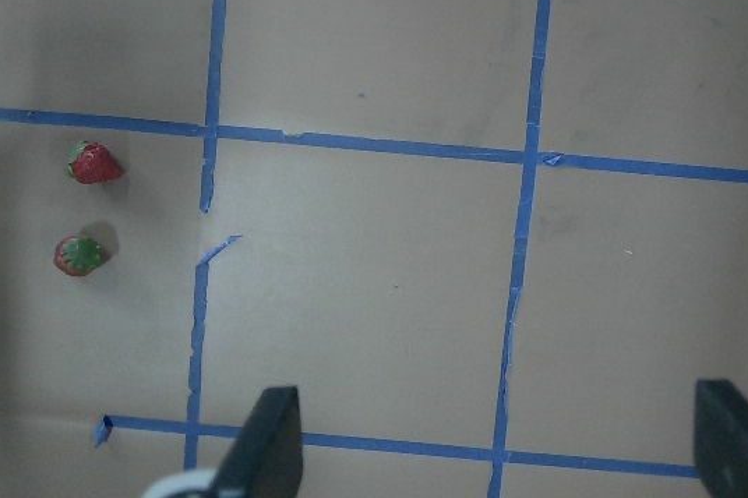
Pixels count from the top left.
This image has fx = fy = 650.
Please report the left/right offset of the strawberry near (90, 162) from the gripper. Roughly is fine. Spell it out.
Left: two hundred seventy-one millimetres

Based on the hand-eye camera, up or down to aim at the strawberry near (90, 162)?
Up

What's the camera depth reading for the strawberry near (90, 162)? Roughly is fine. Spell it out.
Four hundred sixty-five millimetres

